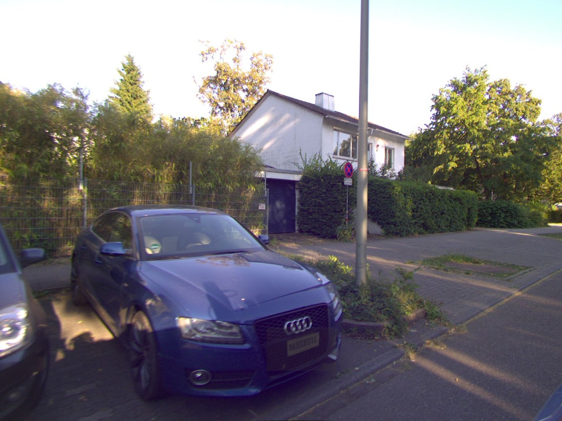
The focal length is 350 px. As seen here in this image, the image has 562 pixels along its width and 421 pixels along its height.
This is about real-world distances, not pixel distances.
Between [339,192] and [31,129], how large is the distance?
9.42 m

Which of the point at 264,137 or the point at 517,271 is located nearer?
the point at 517,271

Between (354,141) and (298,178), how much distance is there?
27.2 ft

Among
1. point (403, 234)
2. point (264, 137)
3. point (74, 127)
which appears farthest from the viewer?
point (264, 137)

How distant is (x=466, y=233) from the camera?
17.1 meters

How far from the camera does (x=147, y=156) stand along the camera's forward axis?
8.77 m

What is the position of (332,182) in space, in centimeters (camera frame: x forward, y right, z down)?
(1350, 202, -106)

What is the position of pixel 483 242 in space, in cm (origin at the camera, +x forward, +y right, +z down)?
(1330, 792, 119)

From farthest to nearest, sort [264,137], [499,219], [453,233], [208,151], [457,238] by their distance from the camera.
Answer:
[499,219] > [264,137] > [453,233] > [457,238] > [208,151]

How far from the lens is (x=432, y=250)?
10.6 m

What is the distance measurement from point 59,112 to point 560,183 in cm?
4004

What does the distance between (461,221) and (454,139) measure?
1204 cm

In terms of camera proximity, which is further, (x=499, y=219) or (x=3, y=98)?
(x=499, y=219)

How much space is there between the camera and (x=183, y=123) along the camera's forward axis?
360 inches

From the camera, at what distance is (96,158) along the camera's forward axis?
313 inches

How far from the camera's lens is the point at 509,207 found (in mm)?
24849

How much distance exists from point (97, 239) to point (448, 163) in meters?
28.1

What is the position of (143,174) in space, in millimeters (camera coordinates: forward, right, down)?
(8931, -3440, -863)

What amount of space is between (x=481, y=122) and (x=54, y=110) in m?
28.7

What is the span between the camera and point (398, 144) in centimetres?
2519

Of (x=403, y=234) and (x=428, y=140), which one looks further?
(x=428, y=140)

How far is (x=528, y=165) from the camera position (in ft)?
79.1

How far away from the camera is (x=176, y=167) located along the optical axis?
9.57 meters
